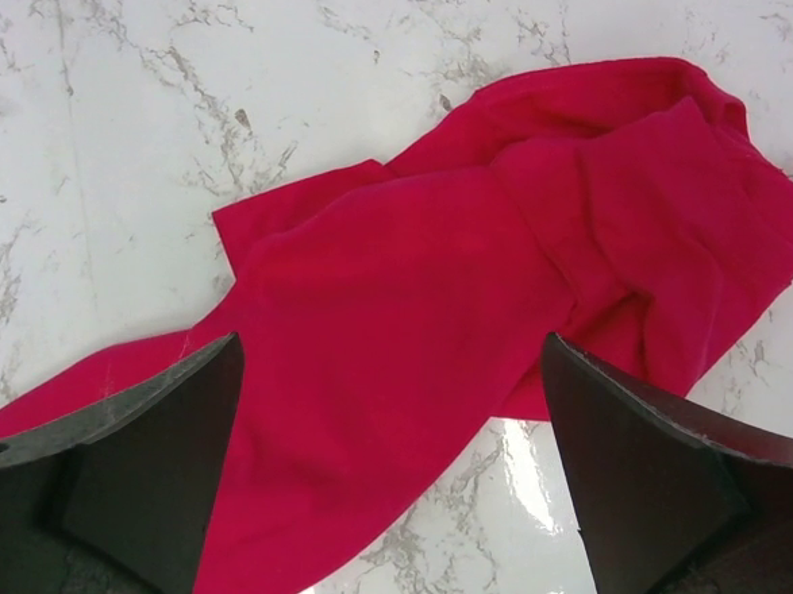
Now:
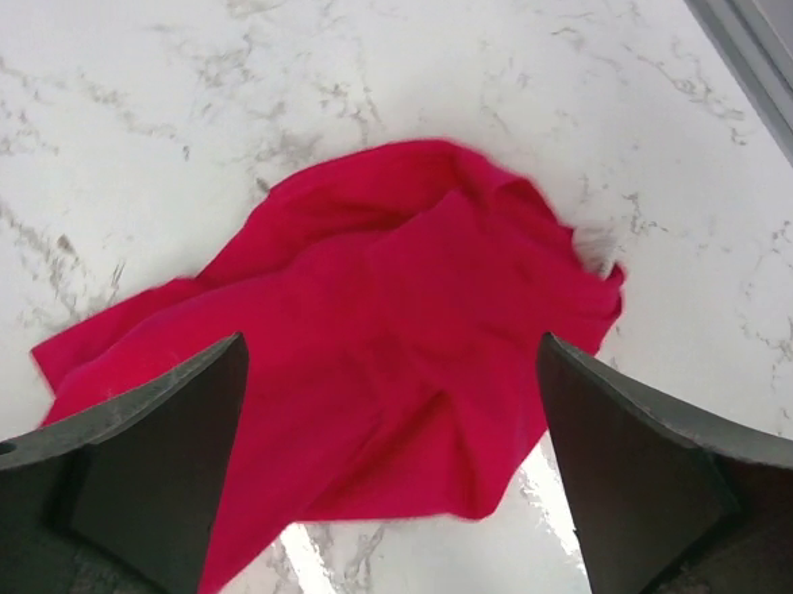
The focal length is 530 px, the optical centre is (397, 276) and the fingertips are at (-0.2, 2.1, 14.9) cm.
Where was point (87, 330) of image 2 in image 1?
[266, 201]
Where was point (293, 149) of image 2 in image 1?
[482, 74]
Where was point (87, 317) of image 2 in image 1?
[255, 190]
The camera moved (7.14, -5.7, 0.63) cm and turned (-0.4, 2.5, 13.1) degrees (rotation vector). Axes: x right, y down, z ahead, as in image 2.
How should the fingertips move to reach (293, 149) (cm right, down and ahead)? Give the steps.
Same point in image 1: (482, 74)
Lens distortion: small
Without the rotation = (482, 74) rotated by (0.4, -2.5, -13.1) degrees = (411, 59)
Disparity in x = 411 - 293 = 118 px
Pixels from centre = 411 - 397 = 14 px
Depth = (focal length * move right - pixels from centre * move ahead) / disparity = (530 * 7.14 - 14 * 0.63) / 118 = (3784.2 - 8.82) / 118 = 3775.38 / 118 = 32.0 cm
Right of the camera = (x - centre x) * depth / focal length = (293 - 397) * 32.0 / 530 = -6.3 cm
Down from the camera = (y - centre y) * depth / focal length = (149 - 276) * 32.0 / 530 = -7.7 cm
Offset = (right, down, depth) - fingertips = (-6.3, -7.7, 32.0) - (-0.2, 2.1, 14.9) = (-6.1, -9.8, 17.1) cm
If I closed now, would that point be between the fingertips? no
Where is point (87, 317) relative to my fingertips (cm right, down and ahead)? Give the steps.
Same point in image 1: (255, 190)
Lens distortion: small
Without the rotation = (255, 190) rotated by (0.4, -2.5, -13.1) degrees = (213, 223)
Disparity in x = 213 - 87 = 126 px
Pixels from centre = 213 - 397 = -184 px
Depth = (focal length * move right - pixels from centre * move ahead) / disparity = (530 * 7.14 - (-184) * 0.63) / 126 = (3784.2 - (-115.92)) / 126 = 3900.12 / 126 = 31.0 cm
Right of the camera ~ -18.4 cm
Down from the camera ~ 2.4 cm
Offset = (right, down, depth) - fingertips = (-18.4, 2.4, 31.0) - (-0.2, 2.1, 14.9) = (-18.2, 0.3, 16.1) cm
If I closed now, would that point be between the fingertips? no
